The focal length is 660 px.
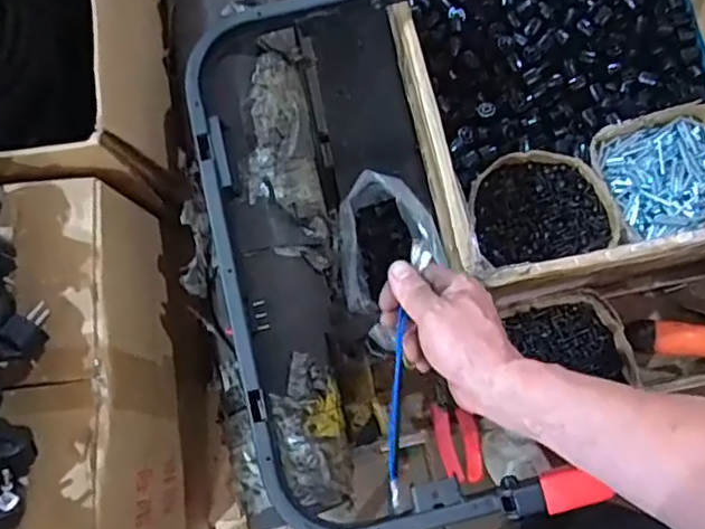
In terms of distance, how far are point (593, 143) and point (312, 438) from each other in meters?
0.445

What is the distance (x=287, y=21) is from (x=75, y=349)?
0.354 m

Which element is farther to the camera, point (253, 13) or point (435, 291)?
point (253, 13)

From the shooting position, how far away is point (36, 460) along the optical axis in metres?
0.557

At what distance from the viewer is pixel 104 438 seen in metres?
0.549

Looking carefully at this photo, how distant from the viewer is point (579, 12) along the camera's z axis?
75.7cm

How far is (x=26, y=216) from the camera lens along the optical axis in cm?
58.4

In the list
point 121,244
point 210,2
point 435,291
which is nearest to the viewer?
point 435,291

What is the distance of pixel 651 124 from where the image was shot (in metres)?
0.729

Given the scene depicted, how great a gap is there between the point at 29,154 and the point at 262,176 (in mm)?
193

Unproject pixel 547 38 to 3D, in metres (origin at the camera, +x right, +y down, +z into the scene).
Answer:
(0.234, -0.269, 0.757)

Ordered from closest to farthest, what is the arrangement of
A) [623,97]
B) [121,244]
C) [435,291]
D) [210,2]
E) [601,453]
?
[601,453] < [435,291] < [121,244] < [210,2] < [623,97]

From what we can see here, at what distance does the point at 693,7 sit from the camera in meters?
0.727

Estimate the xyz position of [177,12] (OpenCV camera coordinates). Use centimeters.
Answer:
(-17.8, -26.2, 69.6)

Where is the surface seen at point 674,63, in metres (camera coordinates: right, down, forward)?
(0.374, -0.233, 0.724)

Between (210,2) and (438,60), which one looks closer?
(210,2)

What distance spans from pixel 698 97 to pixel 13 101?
2.296 feet

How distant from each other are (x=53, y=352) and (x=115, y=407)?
70mm

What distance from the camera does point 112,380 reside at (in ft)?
1.851

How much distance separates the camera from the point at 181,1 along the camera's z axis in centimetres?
69.4

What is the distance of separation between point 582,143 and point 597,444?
40.9 centimetres

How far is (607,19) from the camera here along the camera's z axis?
761 mm

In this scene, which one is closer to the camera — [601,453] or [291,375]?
[601,453]
